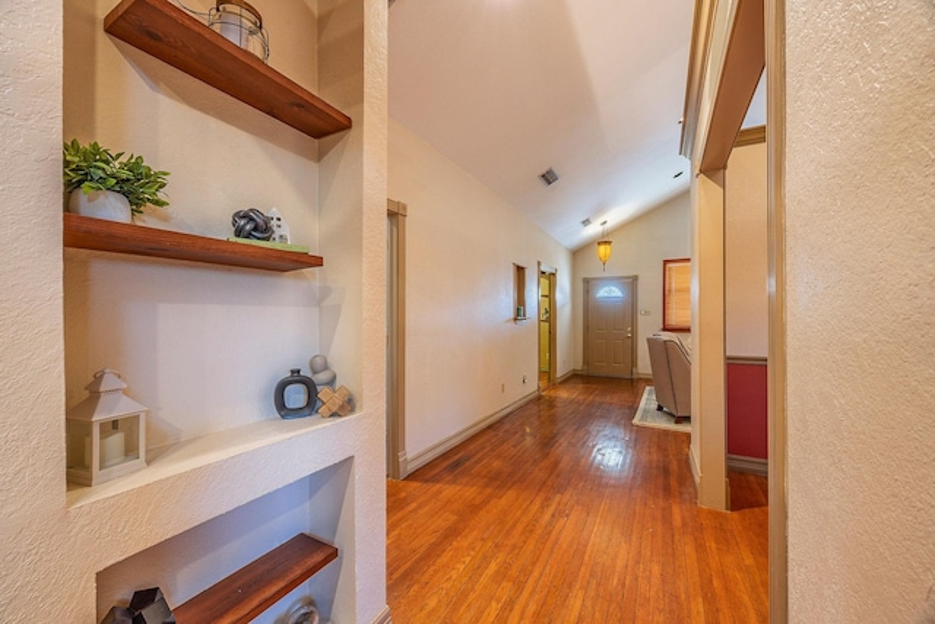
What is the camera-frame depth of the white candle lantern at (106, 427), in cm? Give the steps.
Edge pixels: (105, 368), (105, 482)
Actual span across the line of sight ≈ 26.3 cm
Apparent span = 482 - 368 = 114 px
Focal length ≈ 380 px
Distance from the camera = focal length * actual span / apparent span = 380 * 26.3 / 114 = 87.7 cm
